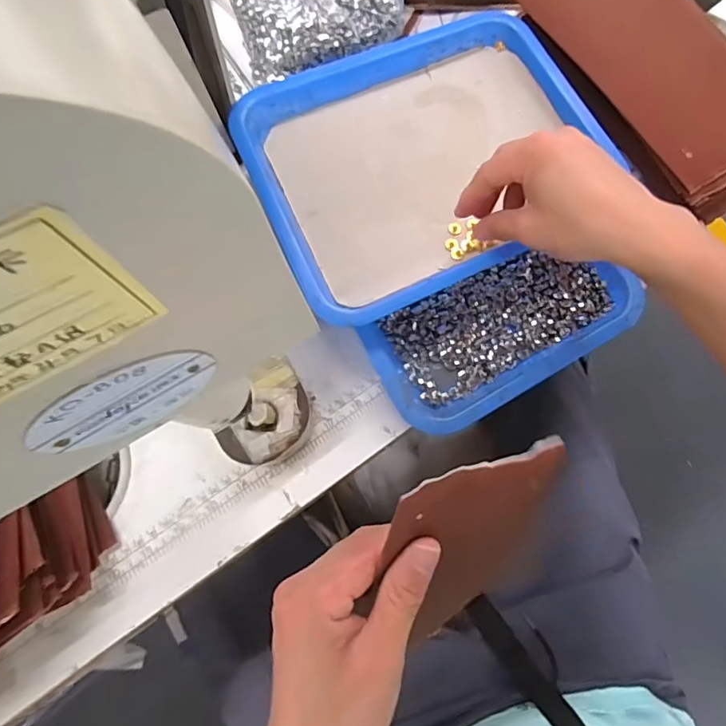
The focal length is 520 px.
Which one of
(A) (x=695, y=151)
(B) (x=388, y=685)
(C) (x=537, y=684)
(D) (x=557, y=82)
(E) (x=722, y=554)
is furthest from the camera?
(E) (x=722, y=554)

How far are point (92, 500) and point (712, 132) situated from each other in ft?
1.80

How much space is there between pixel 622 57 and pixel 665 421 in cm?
88.1

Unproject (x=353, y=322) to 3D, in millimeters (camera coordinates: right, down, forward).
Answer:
(-5, -32, 374)

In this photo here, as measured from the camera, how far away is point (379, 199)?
42.6 centimetres

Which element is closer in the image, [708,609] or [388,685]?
[388,685]

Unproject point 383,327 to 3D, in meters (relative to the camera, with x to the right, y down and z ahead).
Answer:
(0.019, -0.032, 0.422)

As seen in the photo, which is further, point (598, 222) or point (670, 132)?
point (670, 132)

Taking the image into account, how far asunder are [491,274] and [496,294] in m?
0.02

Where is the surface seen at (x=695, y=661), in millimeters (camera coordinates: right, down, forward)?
(675, 589, 1079)

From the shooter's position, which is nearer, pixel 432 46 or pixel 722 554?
pixel 432 46

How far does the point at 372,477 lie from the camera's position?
2.964 feet

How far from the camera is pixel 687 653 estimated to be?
1087mm

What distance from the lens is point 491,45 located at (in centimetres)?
43.6

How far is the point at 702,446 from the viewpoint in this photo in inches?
40.17

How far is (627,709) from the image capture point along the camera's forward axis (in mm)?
448

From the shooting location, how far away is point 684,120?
0.37 meters

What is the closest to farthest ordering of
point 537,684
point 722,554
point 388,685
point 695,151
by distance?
point 388,685 < point 695,151 < point 537,684 < point 722,554

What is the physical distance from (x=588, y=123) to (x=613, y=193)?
16.9cm

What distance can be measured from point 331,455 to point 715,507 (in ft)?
3.23

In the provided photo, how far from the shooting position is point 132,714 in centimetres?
211.3

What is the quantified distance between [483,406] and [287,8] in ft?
1.28

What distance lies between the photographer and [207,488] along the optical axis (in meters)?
0.42
